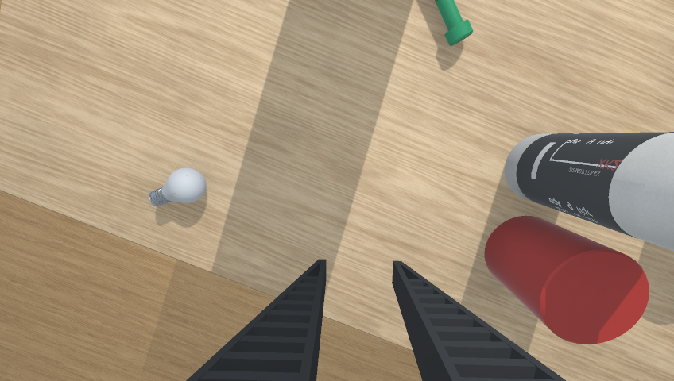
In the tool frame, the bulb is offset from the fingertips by 11.8 centimetres to the left, 3.2 centimetres up and 5.6 centimetres forward.
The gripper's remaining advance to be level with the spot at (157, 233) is 8.3 centimetres.
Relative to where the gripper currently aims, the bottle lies 10.8 centimetres to the right and 4.6 centimetres up.
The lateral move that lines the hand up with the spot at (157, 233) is 15.5 centimetres to the left.
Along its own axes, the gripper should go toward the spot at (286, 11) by 4.6 centimetres to the left and 14.9 centimetres up.
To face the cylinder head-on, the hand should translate 11.1 centimetres to the right and 0.9 centimetres down.
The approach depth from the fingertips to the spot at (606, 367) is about 7.5 centimetres.
